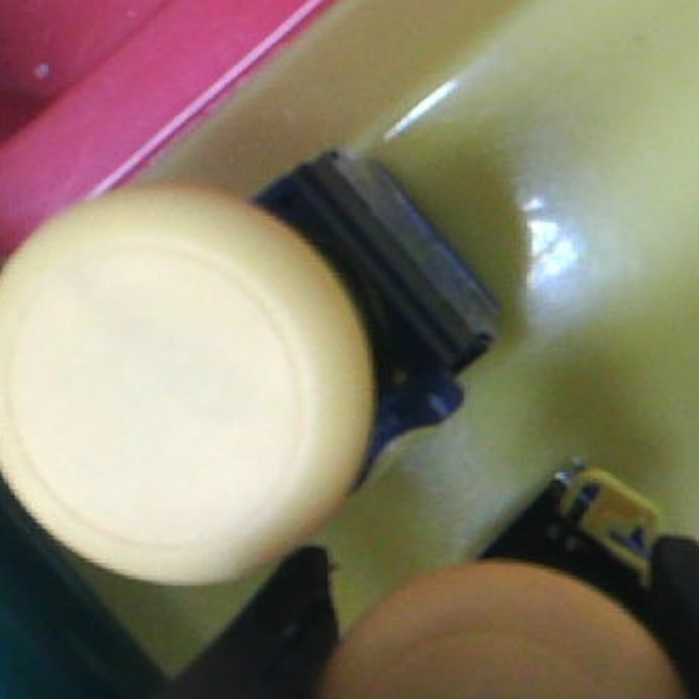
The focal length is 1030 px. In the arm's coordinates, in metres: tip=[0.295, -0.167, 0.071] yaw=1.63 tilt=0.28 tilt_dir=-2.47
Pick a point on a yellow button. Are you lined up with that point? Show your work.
Yellow button: at (179, 399)
Spot straight below the gripper: (513, 626)
Gap right in the image ≈ -0.027 m
Gap up in the image ≈ 0.030 m
Image right, in the arm's axes = (cos(yaw), sin(yaw)) = (cos(1.63), sin(1.63)) = (-0.059, 0.998)
Image up, in the arm's axes = (-sin(yaw), cos(yaw)) = (-0.998, -0.059)
Move = gap right · image right + gap up · image up = -0.027 · (-0.059, 0.998) + 0.030 · (-0.998, -0.059) = (-0.028, -0.029) m
New position = tip + move = (0.295, -0.167) + (-0.028, -0.029) = (0.267, -0.196) m
Distance to move = √((-0.028)² + (-0.029)²) = 0.040 m
Lined up (within 0.02 m)? 0.040 ≥ 0.02, so no
